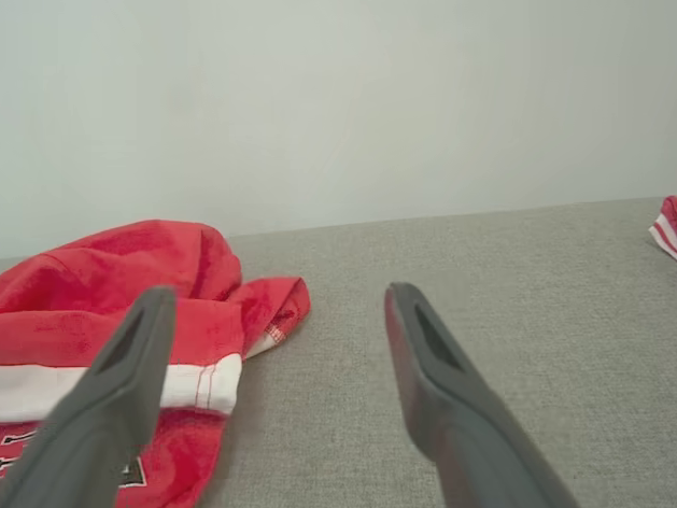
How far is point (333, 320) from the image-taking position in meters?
0.33

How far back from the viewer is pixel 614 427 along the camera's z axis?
23.7 centimetres

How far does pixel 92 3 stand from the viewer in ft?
1.85

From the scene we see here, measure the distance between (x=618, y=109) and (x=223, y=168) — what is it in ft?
1.43

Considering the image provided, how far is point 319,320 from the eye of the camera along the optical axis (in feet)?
1.08

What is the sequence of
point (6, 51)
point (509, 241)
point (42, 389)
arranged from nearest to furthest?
1. point (42, 389)
2. point (509, 241)
3. point (6, 51)

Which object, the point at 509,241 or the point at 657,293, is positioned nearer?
the point at 657,293

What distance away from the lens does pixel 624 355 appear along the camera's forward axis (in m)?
0.28

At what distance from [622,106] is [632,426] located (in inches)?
17.51

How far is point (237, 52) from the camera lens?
0.58m

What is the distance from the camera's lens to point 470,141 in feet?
1.98

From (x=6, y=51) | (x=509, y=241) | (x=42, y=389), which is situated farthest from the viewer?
(x=6, y=51)

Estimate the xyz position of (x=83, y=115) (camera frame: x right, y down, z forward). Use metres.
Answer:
(-0.304, -0.165, 0.614)

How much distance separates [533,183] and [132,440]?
60.0 cm

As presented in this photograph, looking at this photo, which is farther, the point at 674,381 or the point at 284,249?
the point at 284,249

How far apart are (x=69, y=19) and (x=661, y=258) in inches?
24.01

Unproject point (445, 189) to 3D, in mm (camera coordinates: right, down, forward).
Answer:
(121, -74, 627)

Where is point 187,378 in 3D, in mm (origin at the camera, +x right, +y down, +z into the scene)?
(-65, 53, 219)

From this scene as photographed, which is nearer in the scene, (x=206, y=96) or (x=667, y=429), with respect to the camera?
(x=667, y=429)

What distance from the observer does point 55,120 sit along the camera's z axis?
2.028 feet

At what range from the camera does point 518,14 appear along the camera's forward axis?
21.67 inches

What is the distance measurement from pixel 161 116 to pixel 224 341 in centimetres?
44.4

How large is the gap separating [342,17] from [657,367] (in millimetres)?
445
